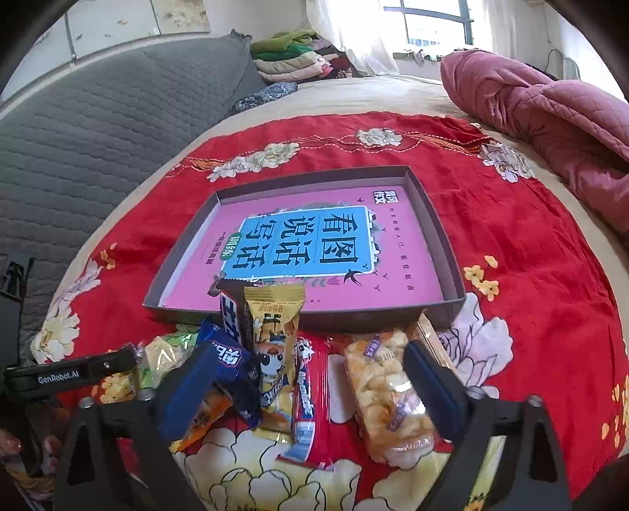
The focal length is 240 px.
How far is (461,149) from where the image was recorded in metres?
0.353

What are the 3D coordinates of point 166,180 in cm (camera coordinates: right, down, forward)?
(-36.9, -24.0, 49.8)

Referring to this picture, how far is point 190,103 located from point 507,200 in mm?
1178

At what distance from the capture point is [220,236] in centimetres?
31.0

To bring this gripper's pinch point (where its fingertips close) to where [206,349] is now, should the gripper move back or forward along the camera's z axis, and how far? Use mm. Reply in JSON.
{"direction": "back", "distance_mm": 33}

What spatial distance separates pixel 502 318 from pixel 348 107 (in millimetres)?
777

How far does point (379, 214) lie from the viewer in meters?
0.275

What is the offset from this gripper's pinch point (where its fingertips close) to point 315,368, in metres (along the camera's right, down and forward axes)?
(0.001, 0.026, 0.023)

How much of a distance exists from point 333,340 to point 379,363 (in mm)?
48

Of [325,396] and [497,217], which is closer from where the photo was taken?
[325,396]

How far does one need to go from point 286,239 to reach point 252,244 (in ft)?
0.139

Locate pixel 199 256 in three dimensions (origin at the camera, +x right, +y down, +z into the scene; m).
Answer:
(-0.146, -0.025, 0.290)

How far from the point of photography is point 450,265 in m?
0.180

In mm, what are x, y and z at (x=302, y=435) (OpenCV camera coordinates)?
(-6, 96, 121)

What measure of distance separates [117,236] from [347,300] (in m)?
0.437

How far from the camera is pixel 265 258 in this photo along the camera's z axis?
26.1cm

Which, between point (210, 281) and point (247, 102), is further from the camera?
point (247, 102)

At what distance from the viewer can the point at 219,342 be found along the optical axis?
0.152m

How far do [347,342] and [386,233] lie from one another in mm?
132

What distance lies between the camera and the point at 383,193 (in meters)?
0.303

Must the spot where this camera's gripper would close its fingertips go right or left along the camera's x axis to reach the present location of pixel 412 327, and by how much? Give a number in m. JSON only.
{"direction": "right", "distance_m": 0.069}

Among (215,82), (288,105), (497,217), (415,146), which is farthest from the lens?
(215,82)

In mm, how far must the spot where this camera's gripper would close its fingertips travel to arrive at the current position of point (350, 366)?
38

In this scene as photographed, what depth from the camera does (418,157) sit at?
13.84 inches

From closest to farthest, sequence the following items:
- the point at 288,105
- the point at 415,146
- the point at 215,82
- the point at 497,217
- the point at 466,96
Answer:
the point at 497,217 → the point at 415,146 → the point at 466,96 → the point at 288,105 → the point at 215,82

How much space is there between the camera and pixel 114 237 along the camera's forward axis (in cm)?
34.9
